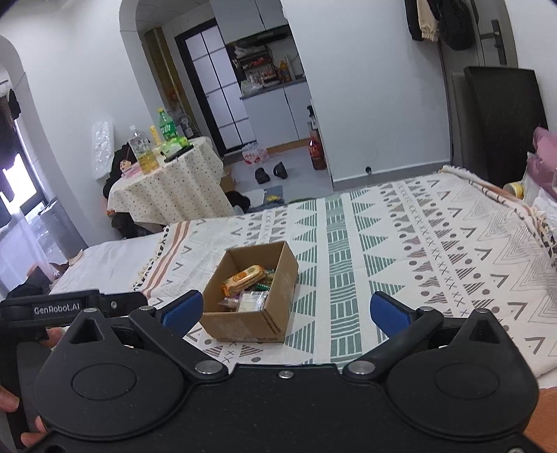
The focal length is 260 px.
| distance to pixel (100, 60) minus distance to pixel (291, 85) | -1.24 m |
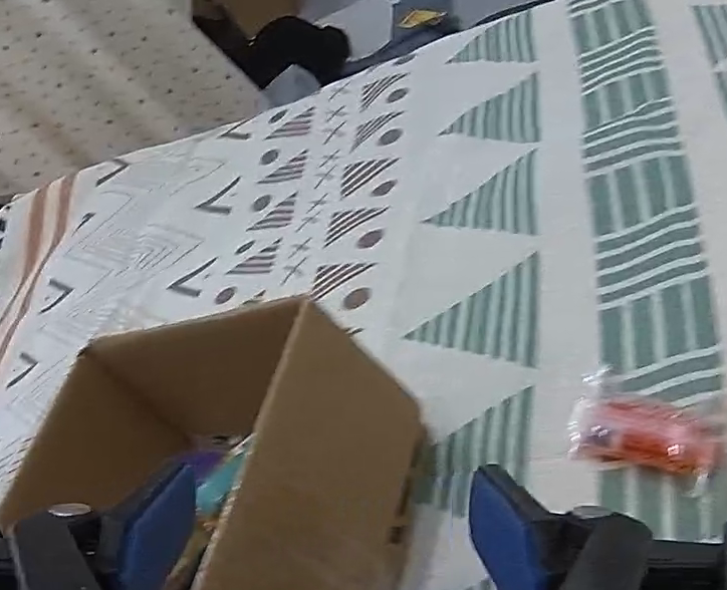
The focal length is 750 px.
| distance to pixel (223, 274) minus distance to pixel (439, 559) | 0.25 m |
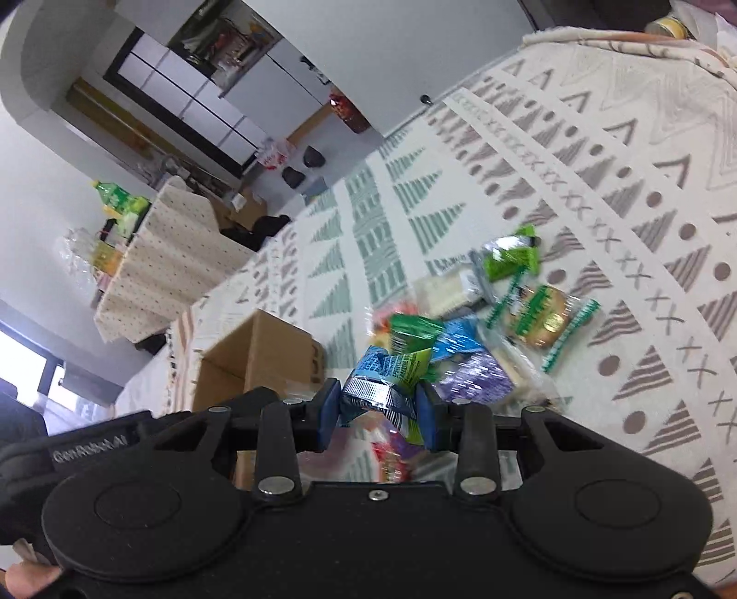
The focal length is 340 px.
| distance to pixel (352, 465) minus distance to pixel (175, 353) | -0.48 m |
